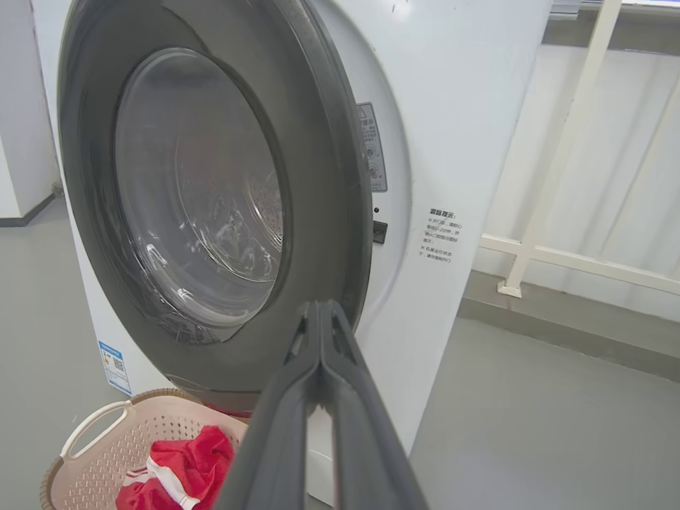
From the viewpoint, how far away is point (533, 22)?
26.3 cm

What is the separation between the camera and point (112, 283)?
48.3 cm

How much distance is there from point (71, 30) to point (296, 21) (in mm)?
309

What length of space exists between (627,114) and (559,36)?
11.80 inches

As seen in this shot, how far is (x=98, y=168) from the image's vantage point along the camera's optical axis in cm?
44.7

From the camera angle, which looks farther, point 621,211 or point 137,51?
point 621,211

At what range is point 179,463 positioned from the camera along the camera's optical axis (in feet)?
1.416

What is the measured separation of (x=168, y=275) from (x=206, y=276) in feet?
0.181

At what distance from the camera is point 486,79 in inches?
11.16

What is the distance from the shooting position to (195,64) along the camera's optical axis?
36.2 cm

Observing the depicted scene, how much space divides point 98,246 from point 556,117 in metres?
1.267

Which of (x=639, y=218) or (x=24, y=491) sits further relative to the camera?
(x=639, y=218)

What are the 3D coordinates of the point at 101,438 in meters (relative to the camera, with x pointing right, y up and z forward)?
(-0.346, -0.266, 0.453)

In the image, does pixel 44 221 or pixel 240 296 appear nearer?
pixel 240 296

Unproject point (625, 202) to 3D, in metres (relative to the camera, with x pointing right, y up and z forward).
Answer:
(0.817, 0.150, 1.068)

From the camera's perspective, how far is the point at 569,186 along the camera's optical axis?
1.186 meters

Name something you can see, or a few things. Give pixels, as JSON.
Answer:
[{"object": "door", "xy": [323, 178]}]

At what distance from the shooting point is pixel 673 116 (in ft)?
3.412
